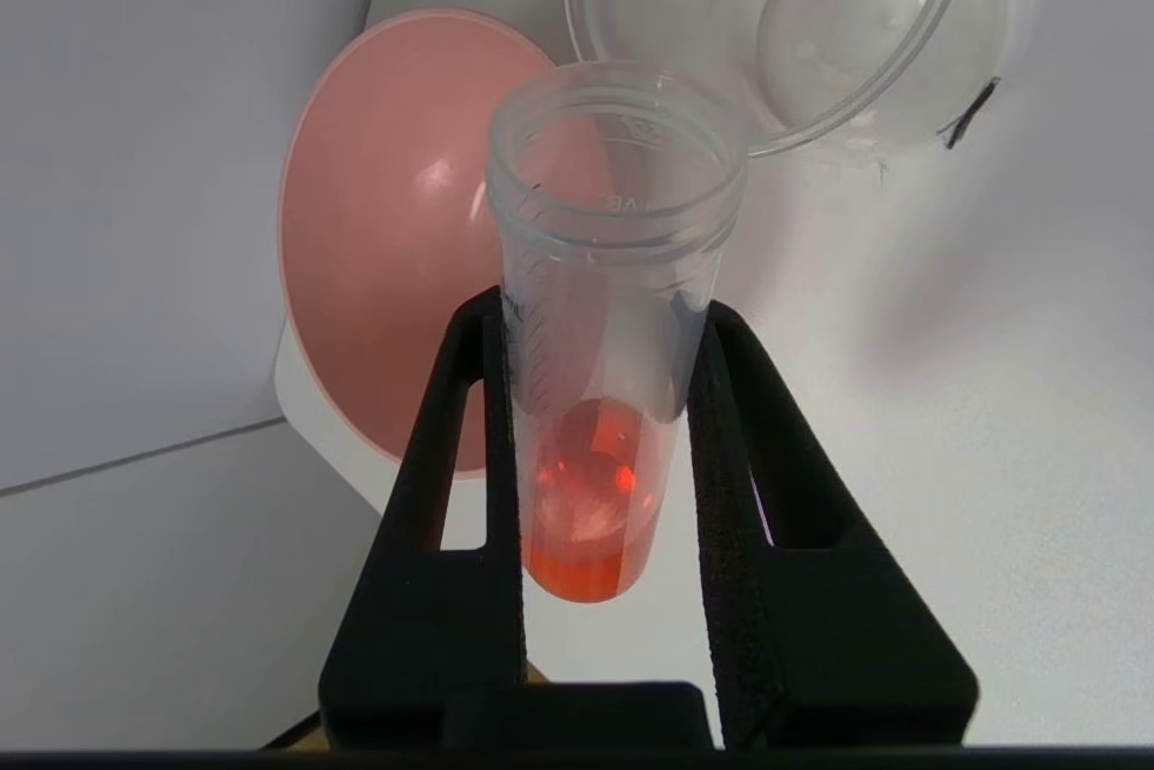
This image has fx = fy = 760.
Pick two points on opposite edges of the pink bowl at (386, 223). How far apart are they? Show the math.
True size ~ 14.6 cm
Opposite edges: (345, 417), (443, 9)
Apparent size = sqrt((443 - 345)**2 + (417 - 9)**2) = 420 px
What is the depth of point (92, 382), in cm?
33.7
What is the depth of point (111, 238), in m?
0.309
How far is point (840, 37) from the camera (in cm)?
23.3
